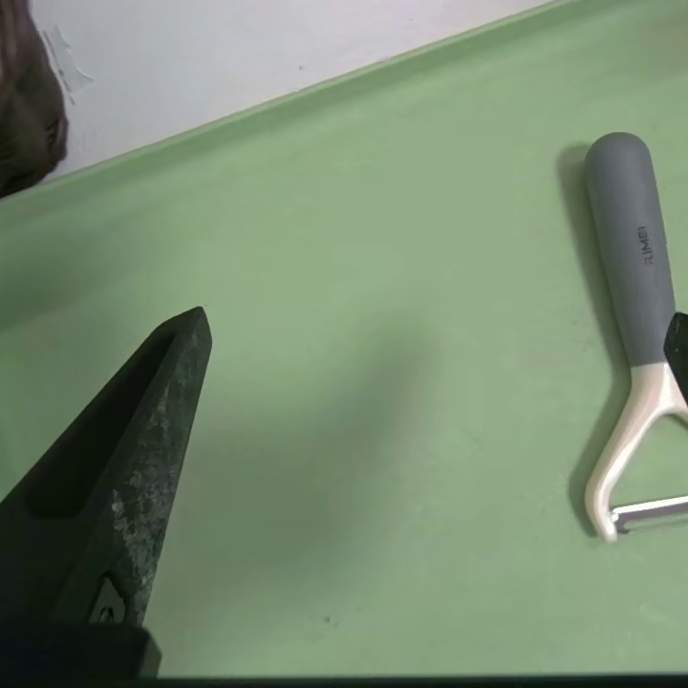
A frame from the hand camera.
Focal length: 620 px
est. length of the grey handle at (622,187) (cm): 8
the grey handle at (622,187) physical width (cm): 2
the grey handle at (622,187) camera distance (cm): 22
